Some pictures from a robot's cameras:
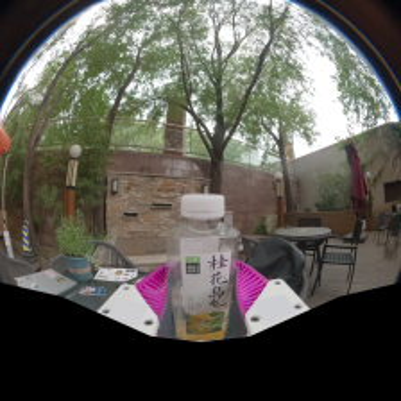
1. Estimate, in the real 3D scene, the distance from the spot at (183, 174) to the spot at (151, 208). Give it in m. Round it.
1.0
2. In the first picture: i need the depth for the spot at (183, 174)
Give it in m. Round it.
3.5
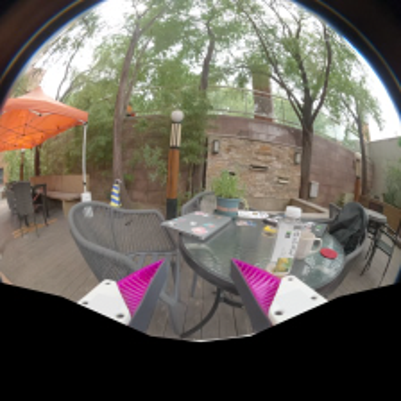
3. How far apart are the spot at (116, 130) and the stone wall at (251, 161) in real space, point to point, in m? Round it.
2.9
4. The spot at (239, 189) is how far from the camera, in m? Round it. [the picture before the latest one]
3.9
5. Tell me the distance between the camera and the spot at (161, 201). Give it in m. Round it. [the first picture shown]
3.2
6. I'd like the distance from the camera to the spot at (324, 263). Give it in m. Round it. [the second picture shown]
0.4
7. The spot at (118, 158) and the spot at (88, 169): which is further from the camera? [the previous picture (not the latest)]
spot at (118, 158)
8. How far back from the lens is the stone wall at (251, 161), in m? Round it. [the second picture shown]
3.2
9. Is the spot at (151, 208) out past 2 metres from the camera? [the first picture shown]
yes
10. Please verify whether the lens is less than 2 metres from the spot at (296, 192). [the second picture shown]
no
